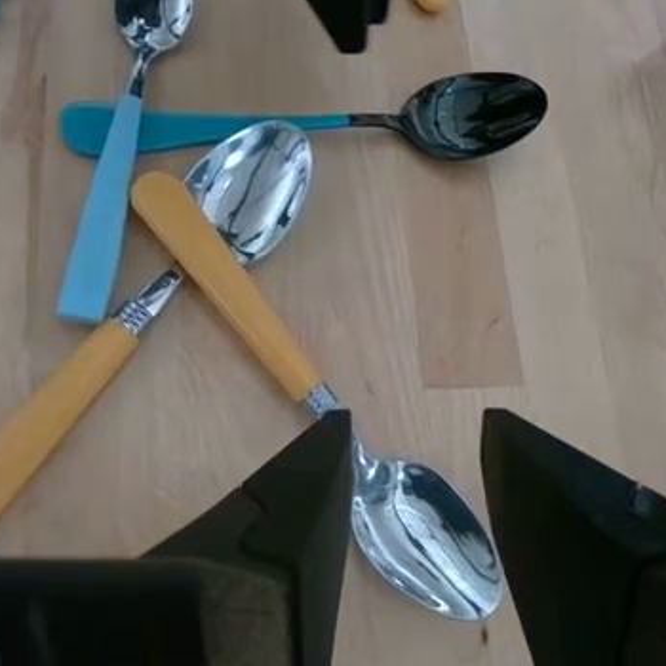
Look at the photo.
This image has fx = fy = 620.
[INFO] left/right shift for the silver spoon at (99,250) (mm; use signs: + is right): -96
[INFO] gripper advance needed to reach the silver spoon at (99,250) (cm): 10.3
